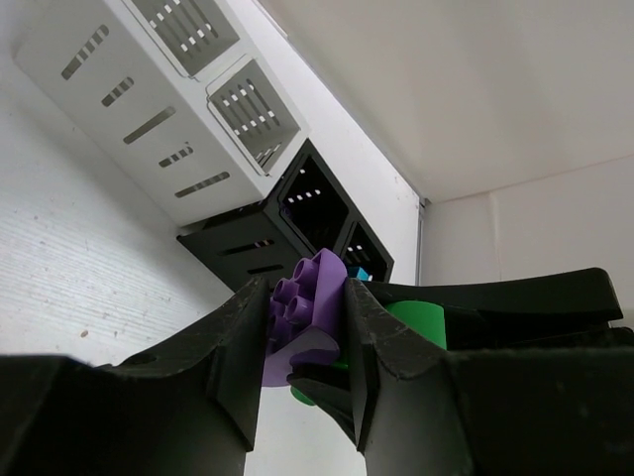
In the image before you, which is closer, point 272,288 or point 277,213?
point 277,213

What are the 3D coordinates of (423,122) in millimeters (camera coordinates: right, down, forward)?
(200, -233, 744)

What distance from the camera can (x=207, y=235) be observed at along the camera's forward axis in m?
0.365

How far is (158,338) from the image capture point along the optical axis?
14.10 inches

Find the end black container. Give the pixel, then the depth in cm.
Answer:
(372, 248), 44.4 cm

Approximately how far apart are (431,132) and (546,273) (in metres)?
0.353

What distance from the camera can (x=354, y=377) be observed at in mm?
112

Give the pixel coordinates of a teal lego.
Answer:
(361, 272)

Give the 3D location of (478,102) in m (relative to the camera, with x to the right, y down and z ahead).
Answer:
(0.283, -0.250, 0.684)

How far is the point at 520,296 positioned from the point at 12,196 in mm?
345

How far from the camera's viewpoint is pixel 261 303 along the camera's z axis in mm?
134

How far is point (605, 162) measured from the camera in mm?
763

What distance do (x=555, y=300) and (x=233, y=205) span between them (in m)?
0.256

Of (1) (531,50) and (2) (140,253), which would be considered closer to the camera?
(2) (140,253)

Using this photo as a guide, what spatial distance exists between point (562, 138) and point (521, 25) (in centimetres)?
26.7

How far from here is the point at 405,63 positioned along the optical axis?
637mm

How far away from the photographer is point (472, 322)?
163 mm

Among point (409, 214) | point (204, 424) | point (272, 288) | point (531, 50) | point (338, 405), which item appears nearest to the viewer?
point (204, 424)

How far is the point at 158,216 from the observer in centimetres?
37.9
